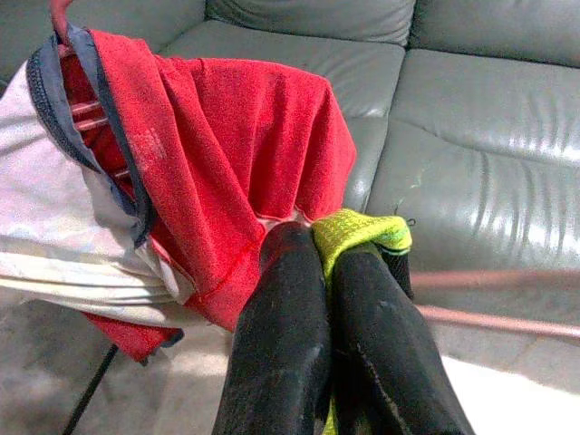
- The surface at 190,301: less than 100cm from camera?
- yes
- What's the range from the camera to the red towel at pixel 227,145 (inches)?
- Close to 13.2in.
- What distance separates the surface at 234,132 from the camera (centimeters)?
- Close to 33.0cm.
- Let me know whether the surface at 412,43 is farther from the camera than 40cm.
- yes
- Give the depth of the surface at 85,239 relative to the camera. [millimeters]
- Its depth is about 330mm.
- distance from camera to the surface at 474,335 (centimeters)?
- Somewhere near 84.8cm.
